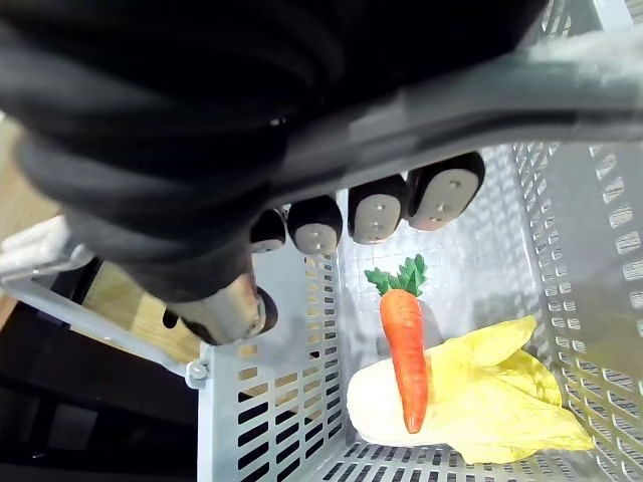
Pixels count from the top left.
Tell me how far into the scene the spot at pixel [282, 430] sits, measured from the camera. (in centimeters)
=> Somewhere near 24.1 cm.
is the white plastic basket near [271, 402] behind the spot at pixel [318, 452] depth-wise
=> no
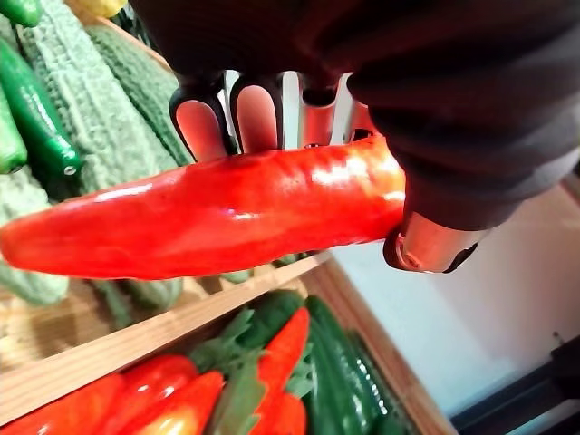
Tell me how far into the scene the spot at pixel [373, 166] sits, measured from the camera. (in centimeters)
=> Somewhere near 10.8 cm.
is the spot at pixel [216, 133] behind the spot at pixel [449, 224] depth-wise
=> yes
